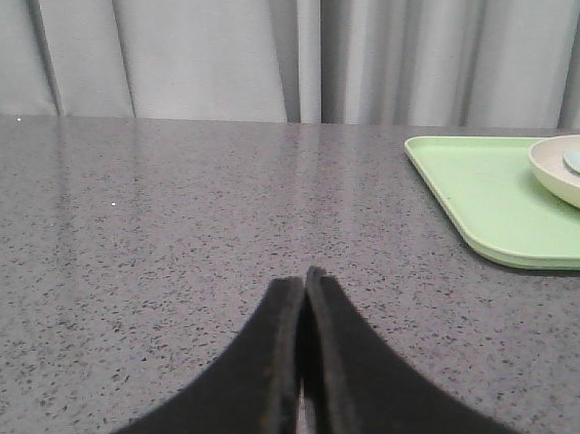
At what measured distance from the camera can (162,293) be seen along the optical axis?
28.6 centimetres

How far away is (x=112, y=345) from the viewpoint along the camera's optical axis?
0.246 metres

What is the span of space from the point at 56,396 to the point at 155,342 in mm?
47

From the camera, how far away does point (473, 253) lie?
33.1 cm

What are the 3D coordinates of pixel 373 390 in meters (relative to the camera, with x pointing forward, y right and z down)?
(0.071, 0.012, 0.024)

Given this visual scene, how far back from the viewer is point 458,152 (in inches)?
20.76

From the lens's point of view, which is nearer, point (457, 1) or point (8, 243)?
point (8, 243)

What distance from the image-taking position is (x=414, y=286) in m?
0.295

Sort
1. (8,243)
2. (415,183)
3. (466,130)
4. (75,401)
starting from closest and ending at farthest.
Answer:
(75,401) < (8,243) < (415,183) < (466,130)

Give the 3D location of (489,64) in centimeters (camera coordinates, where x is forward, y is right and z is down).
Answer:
(63.0, 25.4, -19.5)

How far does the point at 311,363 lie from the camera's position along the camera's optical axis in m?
0.100

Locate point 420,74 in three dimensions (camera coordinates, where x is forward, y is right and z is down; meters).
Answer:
(0.628, 0.165, -0.181)

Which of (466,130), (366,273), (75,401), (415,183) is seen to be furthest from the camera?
(466,130)

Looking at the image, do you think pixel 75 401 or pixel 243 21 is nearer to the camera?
pixel 75 401

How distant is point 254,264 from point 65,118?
44.5 centimetres

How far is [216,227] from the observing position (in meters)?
0.364

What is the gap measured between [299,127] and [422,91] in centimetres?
16.6

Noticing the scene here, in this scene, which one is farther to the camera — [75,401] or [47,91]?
[47,91]

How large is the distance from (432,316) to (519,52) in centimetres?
47.2

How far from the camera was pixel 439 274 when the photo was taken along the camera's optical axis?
0.307 m

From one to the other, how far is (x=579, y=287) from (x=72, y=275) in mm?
298

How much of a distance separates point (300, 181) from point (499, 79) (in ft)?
1.125

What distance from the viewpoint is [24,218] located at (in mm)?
375
